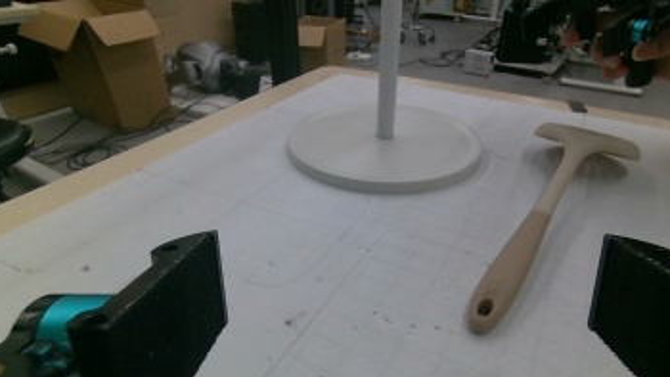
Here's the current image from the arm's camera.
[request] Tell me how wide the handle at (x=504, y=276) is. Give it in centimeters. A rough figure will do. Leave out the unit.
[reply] 2
